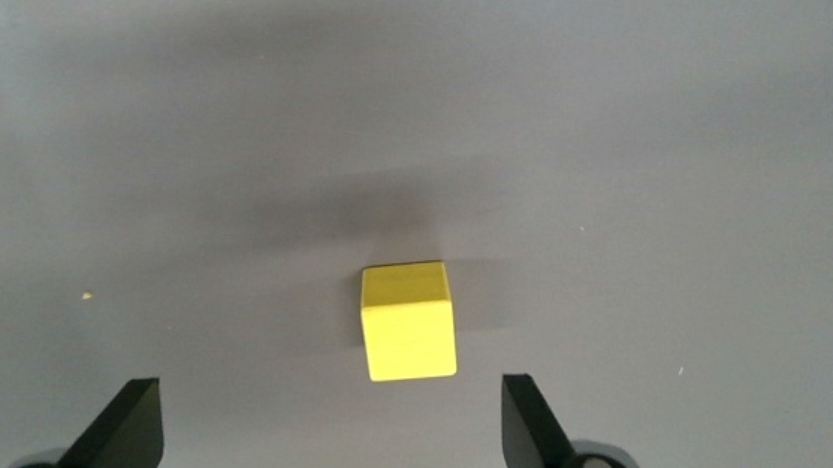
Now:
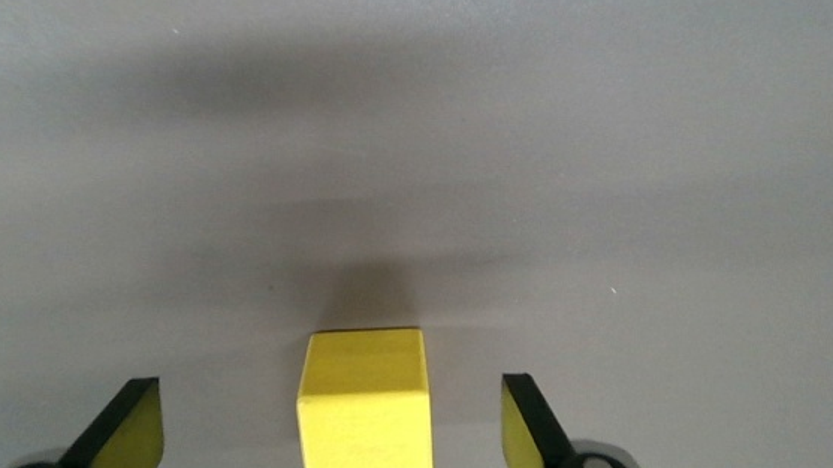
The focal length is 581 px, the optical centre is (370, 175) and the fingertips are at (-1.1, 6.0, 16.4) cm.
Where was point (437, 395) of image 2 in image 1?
[458, 302]
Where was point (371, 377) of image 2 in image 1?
[410, 293]
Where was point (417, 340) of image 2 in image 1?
[441, 268]
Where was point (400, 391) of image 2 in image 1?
[431, 301]
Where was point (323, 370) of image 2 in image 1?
[376, 290]
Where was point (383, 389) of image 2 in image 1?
[419, 300]
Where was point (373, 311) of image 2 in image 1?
[407, 250]
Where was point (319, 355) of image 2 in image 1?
[371, 281]
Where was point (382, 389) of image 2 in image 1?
[418, 300]
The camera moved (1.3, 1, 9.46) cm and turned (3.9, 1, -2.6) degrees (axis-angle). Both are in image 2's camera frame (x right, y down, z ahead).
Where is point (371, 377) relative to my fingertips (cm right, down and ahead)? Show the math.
Same point in image 1: (410, 293)
Lens distortion: small
With the camera's turn undone = (410, 293) rotated by (-3.9, -1, 2.6) degrees = (394, 336)
Parallax in y = 336 - 377 = -41 px
Pixels from centre = 336 - 175 = 161 px
Depth = (focal length · move down - pixels from centre · move ahead) / parallax = (581 · 1 - 161 · 9.46) / (-41) = (581 - 1523.06) / (-41) = -942.06 / (-41) = 23.0 cm
Right of the camera = (x - centre x) · depth / focal length = (371 - 370) · 23.0 / 581 = 0.0 cm
Down from the camera = (y - centre y) · depth / focal length = (377 - 175) · 23.0 / 581 = 8.0 cm
From the fingertips = (right, down, depth) - fingertips = (0.0, 8.0, 23.0) - (-1.1, 6.0, 16.4) = (1.1, 2.0, 6.6) cm
Between the fingers? no
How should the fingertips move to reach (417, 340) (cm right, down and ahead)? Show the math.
Same point in image 1: (441, 268)
Lens distortion: small
With the camera's turn undone = (441, 268) rotated by (-3.9, -1, 2.6) degrees = (426, 312)
Parallax in y = 312 - 340 = -28 px
Pixels from centre = 312 - 175 = 137 px
Depth = (focal length · move down - pixels from centre · move ahead) / parallax = (581 · 1 - 137 · 9.46) / (-28) = (581 - 1296.02) / (-28) = -715.02 / (-28) = 25.5 cm
Right of the camera = (x - centre x) · depth / focal length = (417 - 370) · 25.5 / 581 = 2.1 cm
Down from the camera = (y - centre y) · depth / focal length = (340 - 175) · 25.5 / 581 = 7.2 cm
From the fingertips = (right, down, depth) - fingertips = (2.1, 7.2, 25.5) - (-1.1, 6.0, 16.4) = (3.2, 1.2, 9.1) cm
Between the fingers? no
